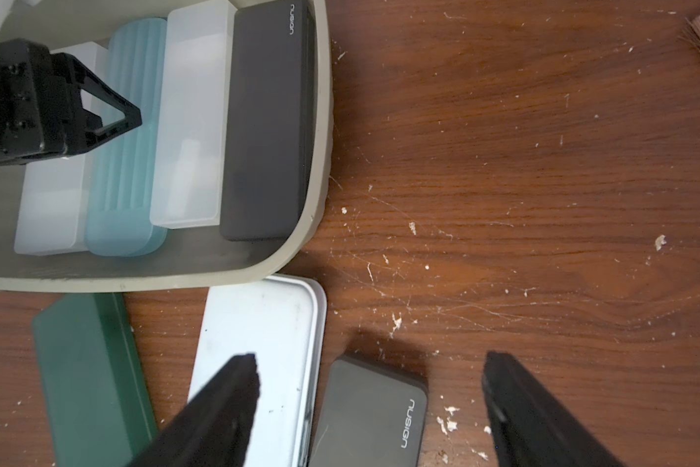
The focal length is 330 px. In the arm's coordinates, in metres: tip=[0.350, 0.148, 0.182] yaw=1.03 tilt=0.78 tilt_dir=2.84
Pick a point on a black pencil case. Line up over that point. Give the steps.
Black pencil case: at (367, 422)
Spot straight below the gripper: (403, 322)
Error right in the image ≈ -0.024 m
Error up in the image ≈ -0.055 m
Image right, in the arm's axes = (cos(yaw), sin(yaw)) = (cos(1.03), sin(1.03)) = (0.515, 0.857)
Image up, in the arm's axes = (-sin(yaw), cos(yaw)) = (-0.857, 0.515)
Move = error right × image right + error up × image up = -0.024 × (0.515, 0.857) + (-0.055) × (-0.857, 0.515) = (0.035, -0.049) m
Target = tip + move = (0.350, 0.148) + (0.035, -0.049) = (0.385, 0.099) m
Distance to move = √(0.035² + (-0.049)²) = 0.060 m
Lined up before moving (within 0.02 m)? 0.060 ≥ 0.02, so no
